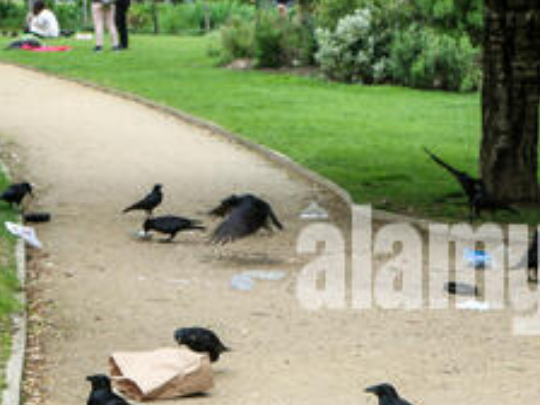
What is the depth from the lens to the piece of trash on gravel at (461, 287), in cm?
1182.0
